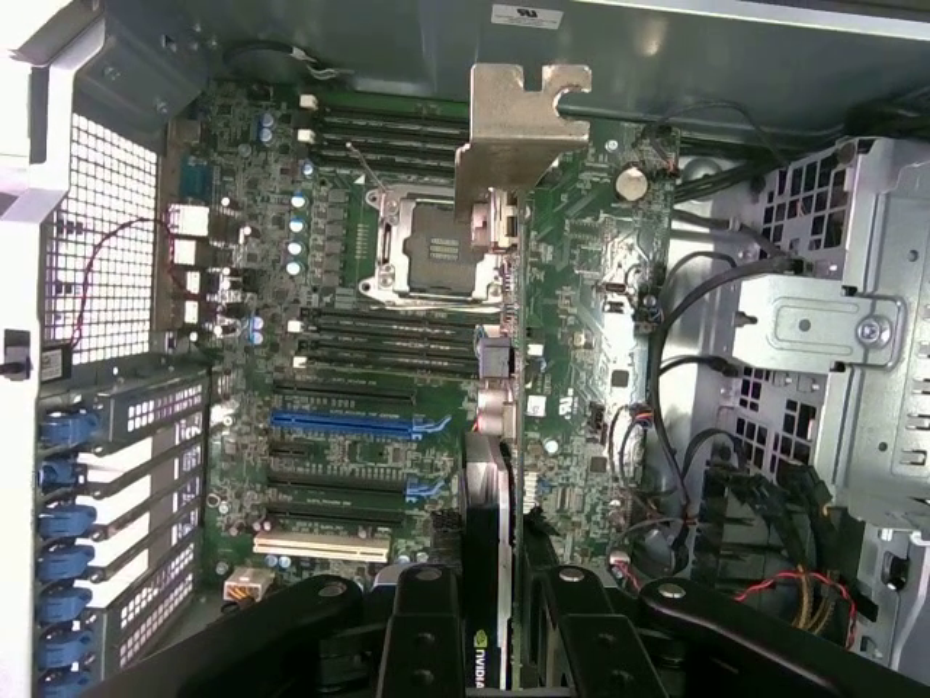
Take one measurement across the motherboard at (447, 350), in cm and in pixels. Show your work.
Physical size ≈ 29.2 cm
Opposite edges: (182, 332), (644, 365)
Size in the image = √((644 − 182)² + (365 − 332)²) = 463 px
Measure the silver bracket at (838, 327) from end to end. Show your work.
Physical size ≈ 8.3 cm
Opposite edges: (741, 319), (898, 333)
Size in the image = √((898 − 741)² + (333 − 319)²) = 158 px
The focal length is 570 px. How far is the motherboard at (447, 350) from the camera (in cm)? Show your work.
Distance from the camera = focal length × physical size ÷ size in the image = 570 × 29.2 ÷ 463 = 35.9 cm
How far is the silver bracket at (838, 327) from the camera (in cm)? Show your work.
Distance from the camera = focal length × physical size ÷ size in the image = 570 × 8.3 ÷ 158 = 29.9 cm
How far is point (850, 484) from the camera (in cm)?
30.1
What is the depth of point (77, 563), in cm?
25.4
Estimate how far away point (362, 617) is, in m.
0.102
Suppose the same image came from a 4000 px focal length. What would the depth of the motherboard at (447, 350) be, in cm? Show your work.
Distance from the camera = focal length × physical size ÷ size in the image = 4000 × 29.2 ÷ 463 = 252.3 cm
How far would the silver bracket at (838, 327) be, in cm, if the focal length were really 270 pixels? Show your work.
Distance from the camera = focal length × physical size ÷ size in the image = 270 × 8.3 ÷ 158 = 14.2 cm
